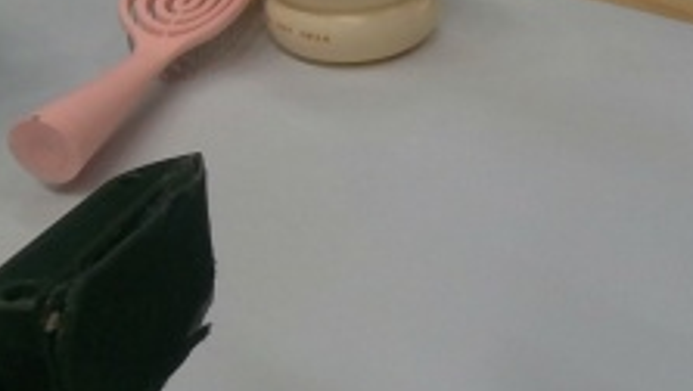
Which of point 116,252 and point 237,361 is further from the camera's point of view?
point 237,361

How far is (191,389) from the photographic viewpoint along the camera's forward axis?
0.716 feet

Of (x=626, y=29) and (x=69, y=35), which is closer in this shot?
(x=626, y=29)

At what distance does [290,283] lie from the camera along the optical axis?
24.9cm

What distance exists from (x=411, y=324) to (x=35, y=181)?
18.6cm

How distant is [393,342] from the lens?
223 millimetres

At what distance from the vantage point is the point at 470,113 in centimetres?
32.9

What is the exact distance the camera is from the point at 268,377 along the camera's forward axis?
21.9 cm

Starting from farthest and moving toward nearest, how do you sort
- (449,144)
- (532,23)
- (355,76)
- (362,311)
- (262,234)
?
(532,23) → (355,76) → (449,144) → (262,234) → (362,311)

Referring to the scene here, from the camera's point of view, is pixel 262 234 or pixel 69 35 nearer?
pixel 262 234

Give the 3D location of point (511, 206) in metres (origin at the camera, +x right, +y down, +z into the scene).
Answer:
(0.067, 0.004, 0.270)

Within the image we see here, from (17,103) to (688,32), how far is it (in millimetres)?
380

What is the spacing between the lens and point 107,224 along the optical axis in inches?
3.00

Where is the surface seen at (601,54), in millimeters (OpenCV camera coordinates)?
(146, -81, 368)

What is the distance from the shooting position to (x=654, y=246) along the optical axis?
244 mm

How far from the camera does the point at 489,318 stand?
0.227 meters

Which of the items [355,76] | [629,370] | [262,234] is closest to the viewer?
[629,370]

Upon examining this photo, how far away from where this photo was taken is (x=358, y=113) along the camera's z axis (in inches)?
13.29

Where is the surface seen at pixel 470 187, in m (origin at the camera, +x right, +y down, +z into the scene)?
(0.053, -0.003, 0.282)

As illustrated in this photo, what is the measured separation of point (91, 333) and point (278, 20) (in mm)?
328

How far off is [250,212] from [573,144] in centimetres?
14.7

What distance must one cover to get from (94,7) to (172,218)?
437mm

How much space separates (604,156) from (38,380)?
0.880 feet
